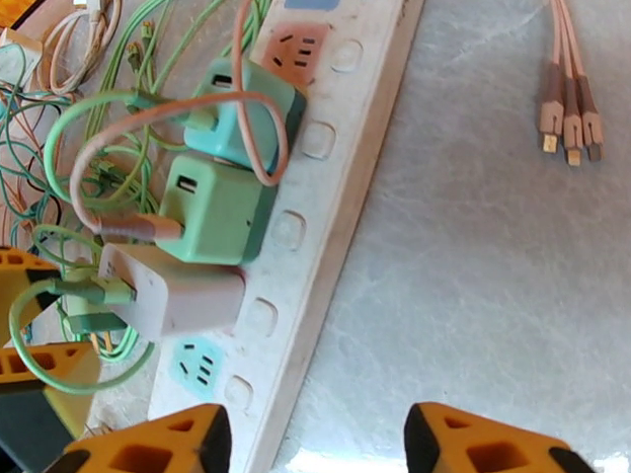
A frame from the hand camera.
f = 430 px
- Suppose a caption reads 'the power strip at pixel [342, 137] appears on the right side of the white plug at pixel [175, 289]'. Is the caption correct?
= yes
- Of the power strip at pixel [342, 137] and the white plug at pixel [175, 289], how many sit further right in the photo than the white plug at pixel [175, 289]: one or none?
= one
- Scrolling through this picture from its lower end, which of the power strip at pixel [342, 137] or the white plug at pixel [175, 289] do you come across first?
= the white plug
